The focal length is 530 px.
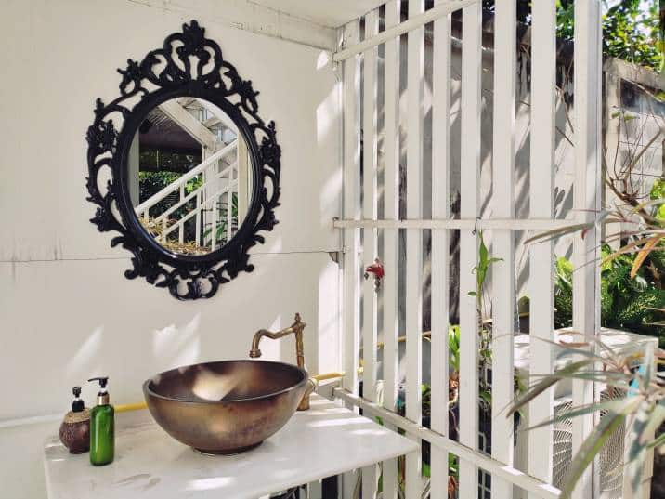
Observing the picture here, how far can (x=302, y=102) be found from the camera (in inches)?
88.2

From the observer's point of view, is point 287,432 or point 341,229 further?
point 341,229

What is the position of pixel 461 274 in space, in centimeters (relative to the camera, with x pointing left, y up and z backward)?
(-41, -8, -170)

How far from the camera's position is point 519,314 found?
3127 millimetres

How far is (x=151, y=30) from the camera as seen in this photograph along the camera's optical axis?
1.87m

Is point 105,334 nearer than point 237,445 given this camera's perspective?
No

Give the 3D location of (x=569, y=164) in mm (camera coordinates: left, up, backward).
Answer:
(-1184, 426, -2646)

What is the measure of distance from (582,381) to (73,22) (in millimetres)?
1869

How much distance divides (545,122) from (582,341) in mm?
577

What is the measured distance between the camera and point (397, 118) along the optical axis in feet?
6.51

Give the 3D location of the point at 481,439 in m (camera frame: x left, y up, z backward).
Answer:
(-0.64, -0.82, -2.29)

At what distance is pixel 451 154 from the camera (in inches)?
104

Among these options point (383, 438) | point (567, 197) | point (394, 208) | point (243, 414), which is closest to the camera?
point (243, 414)

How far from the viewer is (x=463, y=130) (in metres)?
1.66

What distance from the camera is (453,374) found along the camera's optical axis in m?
2.08

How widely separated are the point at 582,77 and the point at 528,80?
1705 mm

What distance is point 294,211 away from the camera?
223cm

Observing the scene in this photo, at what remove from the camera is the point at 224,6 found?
203 centimetres

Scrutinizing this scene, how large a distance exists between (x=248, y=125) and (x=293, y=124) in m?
0.22

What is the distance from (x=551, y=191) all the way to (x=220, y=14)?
1392 mm

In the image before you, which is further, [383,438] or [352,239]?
[352,239]

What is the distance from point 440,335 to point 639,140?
5.75 feet

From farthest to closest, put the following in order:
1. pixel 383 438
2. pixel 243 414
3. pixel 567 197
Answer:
pixel 567 197
pixel 383 438
pixel 243 414
